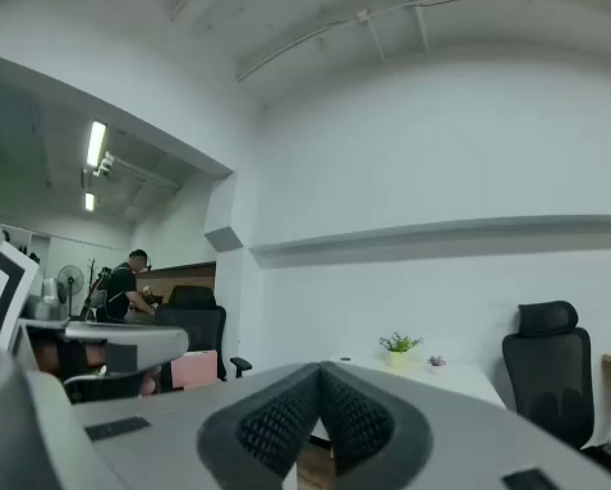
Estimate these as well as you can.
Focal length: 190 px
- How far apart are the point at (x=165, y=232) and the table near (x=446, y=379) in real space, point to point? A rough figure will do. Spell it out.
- Three hundred eighty-three centimetres.
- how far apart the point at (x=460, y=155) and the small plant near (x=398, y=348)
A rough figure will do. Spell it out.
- One hundred ten centimetres.
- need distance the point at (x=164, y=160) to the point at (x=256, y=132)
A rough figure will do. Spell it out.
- Two hundred forty-six centimetres.
